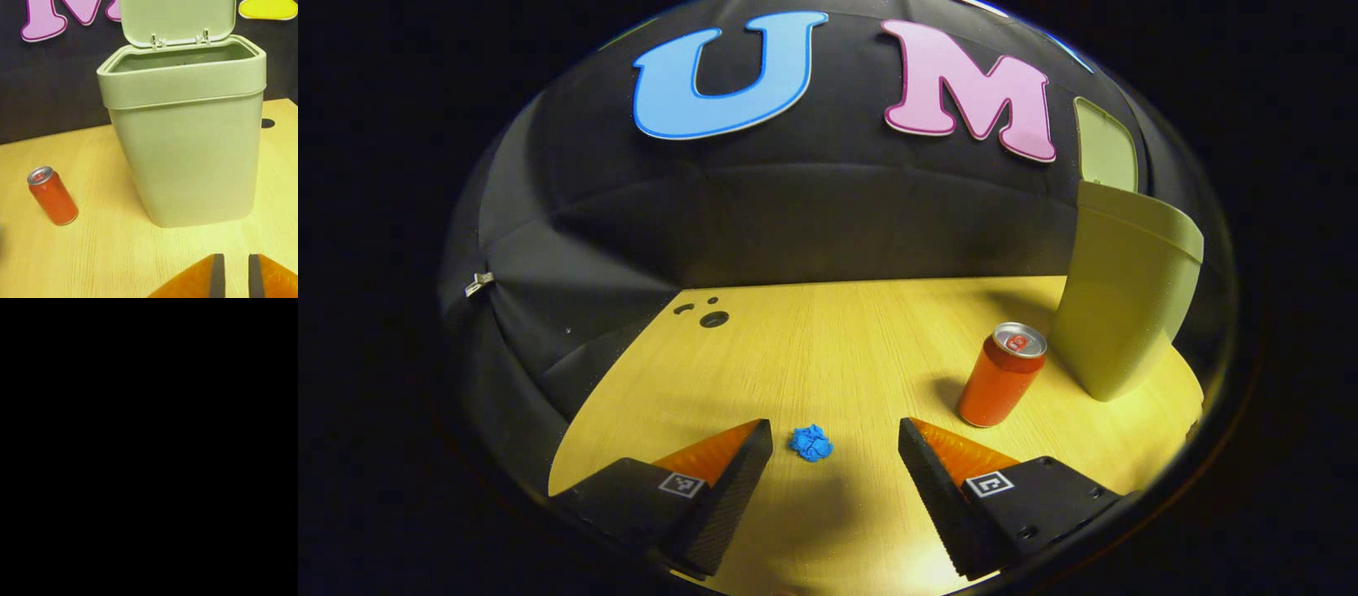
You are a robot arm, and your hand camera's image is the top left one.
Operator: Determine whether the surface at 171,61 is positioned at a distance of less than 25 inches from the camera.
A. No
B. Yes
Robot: B. Yes
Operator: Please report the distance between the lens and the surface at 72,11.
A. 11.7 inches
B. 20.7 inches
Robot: B. 20.7 inches
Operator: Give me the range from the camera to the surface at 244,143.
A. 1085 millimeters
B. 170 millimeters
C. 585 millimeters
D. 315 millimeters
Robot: D. 315 millimeters
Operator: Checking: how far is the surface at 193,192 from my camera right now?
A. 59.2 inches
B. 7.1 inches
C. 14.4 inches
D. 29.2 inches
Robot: C. 14.4 inches
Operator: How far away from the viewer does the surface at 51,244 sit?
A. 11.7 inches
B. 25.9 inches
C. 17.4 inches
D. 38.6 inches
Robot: C. 17.4 inches
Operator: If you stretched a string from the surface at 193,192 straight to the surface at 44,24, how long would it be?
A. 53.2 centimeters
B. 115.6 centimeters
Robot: A. 53.2 centimeters
